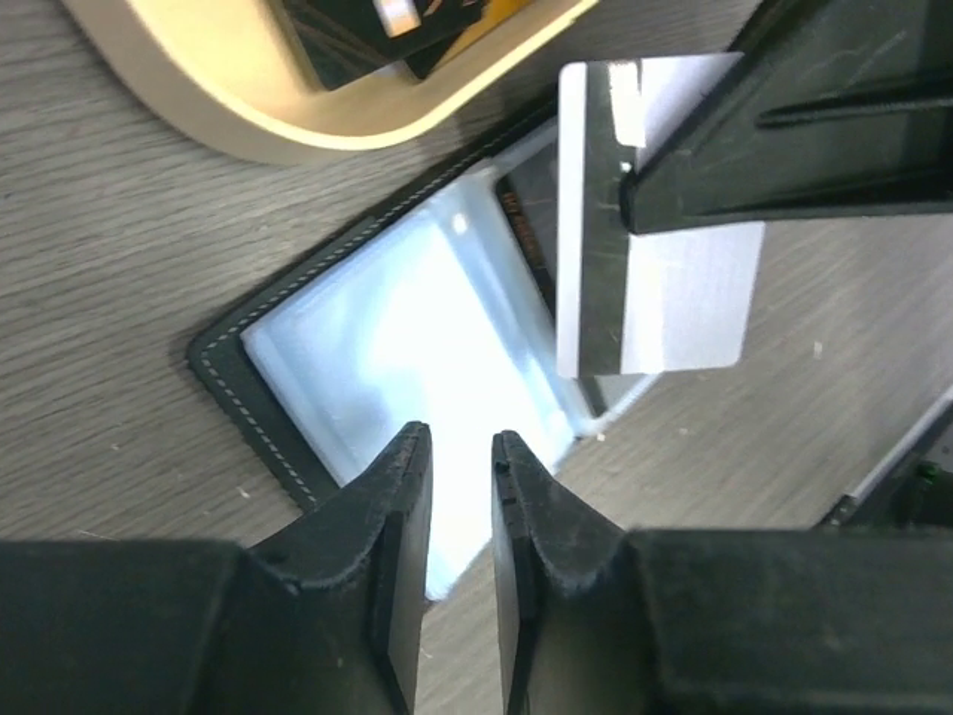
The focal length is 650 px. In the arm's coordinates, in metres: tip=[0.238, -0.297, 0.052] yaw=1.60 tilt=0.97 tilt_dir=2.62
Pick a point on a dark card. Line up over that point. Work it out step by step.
Dark card: pixel (356, 36)
Where the gripper would land: (382, 417)
Offset right in the picture ≈ -0.014 m
Offset up in the picture ≈ 0.092 m
Picture right, in the arm's axes = (cos(yaw), sin(yaw)) = (cos(1.60), sin(1.60)) = (-0.029, 1.000)
Picture up, in the arm's axes = (-sin(yaw), cos(yaw)) = (-1.000, -0.029)
Move = offset right · picture right + offset up · picture up = -0.014 · (-0.029, 1.000) + 0.092 · (-1.000, -0.029) = (-0.092, -0.017) m
Goal = tip + move = (0.238, -0.297) + (-0.092, -0.017) = (0.146, -0.314) m
Distance to move = √((-0.092)² + (-0.017)²) = 0.094 m
Lined up before moving (within 0.02 m)? 0.094 ≥ 0.02, so no
